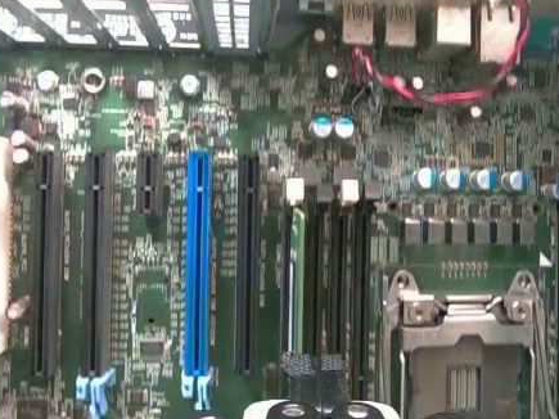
### Report the point-to-point distance between the spot at pixel (237, 360) and the spot at pixel (67, 196).
Options: 5 centimetres | 10 centimetres | 20 centimetres | 2 centimetres
10 centimetres

### How far is the spot at pixel (488, 233) from me, looking through this camera?
Options: 11 centimetres | 22 centimetres | 95 centimetres | 46 centimetres
22 centimetres

### Report the depth value at the spot at pixel (67, 196).
Options: 21 centimetres | 12 centimetres | 39 centimetres | 6 centimetres
21 centimetres

### How far into the scene is the spot at pixel (279, 255), counting from the camera?
Options: 13 centimetres | 22 centimetres | 39 centimetres | 68 centimetres
22 centimetres

### How far is the spot at pixel (237, 360) from where the picture was taken?
Options: 43 centimetres | 21 centimetres
21 centimetres

